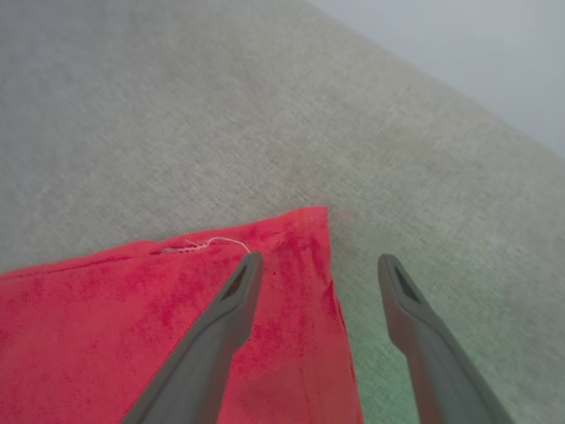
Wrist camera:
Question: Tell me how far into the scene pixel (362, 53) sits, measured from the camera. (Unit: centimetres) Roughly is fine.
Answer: 19 centimetres

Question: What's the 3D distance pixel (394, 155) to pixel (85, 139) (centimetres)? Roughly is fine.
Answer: 17 centimetres

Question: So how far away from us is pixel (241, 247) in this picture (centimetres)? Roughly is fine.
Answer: 14 centimetres

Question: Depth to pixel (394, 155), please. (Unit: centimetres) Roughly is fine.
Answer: 16 centimetres

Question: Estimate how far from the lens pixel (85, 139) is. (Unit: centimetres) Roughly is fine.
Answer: 17 centimetres

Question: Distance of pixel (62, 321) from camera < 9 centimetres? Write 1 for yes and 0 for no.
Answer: 0

